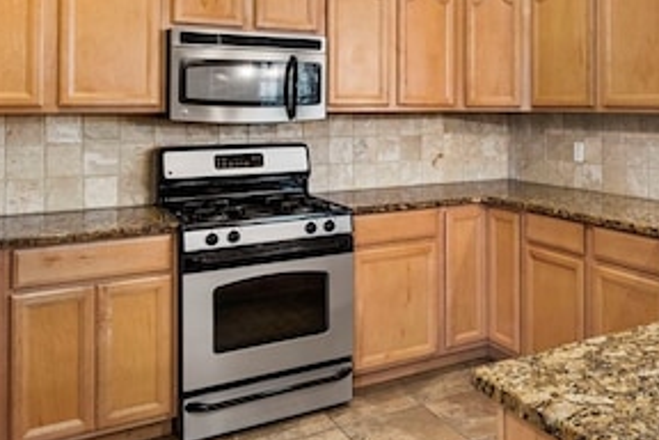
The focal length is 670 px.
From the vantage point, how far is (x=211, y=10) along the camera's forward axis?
3099mm

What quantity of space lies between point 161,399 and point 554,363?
2114 millimetres

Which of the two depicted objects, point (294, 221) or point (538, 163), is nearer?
point (294, 221)

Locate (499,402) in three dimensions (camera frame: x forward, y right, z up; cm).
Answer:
(112, 28, -29)

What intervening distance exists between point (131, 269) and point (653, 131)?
8.17 ft

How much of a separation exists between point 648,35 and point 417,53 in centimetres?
124

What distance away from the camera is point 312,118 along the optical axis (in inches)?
131

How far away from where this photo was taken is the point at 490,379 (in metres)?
1.16

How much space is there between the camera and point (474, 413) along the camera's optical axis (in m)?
3.12

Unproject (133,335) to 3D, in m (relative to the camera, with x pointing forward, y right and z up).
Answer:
(2.90, -0.75, -0.43)

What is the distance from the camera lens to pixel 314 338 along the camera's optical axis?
10.3 feet

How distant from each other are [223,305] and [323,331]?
0.48 m

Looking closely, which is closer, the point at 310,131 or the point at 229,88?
the point at 229,88

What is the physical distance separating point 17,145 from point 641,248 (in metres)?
2.73

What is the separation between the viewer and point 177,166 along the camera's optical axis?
3.30 meters

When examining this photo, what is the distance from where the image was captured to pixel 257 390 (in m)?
3.06

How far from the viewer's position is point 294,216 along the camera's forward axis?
303 cm

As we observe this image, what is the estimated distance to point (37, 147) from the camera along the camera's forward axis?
3193 millimetres

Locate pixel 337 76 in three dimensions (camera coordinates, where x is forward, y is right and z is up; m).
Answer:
(3.40, 0.05, 0.74)

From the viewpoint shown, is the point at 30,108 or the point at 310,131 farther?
the point at 310,131

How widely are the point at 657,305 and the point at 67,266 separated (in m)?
2.30
